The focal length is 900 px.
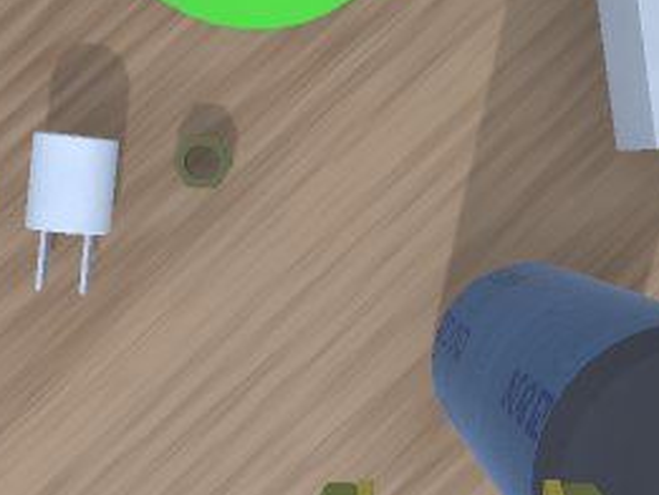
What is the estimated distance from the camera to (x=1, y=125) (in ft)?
0.92

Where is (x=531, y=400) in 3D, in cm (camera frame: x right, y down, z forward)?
(4.3, 3.3, 19.2)

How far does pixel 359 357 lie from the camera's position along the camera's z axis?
0.30 m

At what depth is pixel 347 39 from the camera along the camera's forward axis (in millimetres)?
286

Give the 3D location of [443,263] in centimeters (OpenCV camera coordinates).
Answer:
(3.8, 0.5, 29.5)

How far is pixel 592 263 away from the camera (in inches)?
11.74

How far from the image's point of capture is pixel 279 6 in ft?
0.92

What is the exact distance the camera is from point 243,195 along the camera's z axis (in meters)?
0.29

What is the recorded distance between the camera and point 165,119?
0.935 ft

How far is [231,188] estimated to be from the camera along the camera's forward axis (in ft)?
0.94

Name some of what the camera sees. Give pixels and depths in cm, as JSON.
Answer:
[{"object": "nut", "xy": [185, 152], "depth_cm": 27.8}, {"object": "charger", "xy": [71, 193], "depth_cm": 26.2}, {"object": "can", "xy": [645, 428], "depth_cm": 17.6}]
